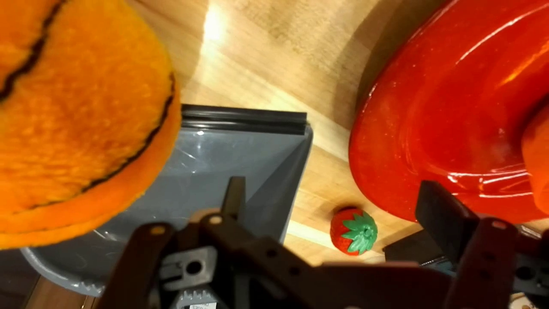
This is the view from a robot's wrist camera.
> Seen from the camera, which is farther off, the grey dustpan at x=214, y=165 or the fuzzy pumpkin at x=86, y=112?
The grey dustpan
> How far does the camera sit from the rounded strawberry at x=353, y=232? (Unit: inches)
11 in
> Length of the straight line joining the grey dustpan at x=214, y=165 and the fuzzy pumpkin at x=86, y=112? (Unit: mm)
142 mm
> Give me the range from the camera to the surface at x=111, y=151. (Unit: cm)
12 cm
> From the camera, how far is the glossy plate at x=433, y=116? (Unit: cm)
21 cm
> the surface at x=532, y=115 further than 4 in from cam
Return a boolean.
True
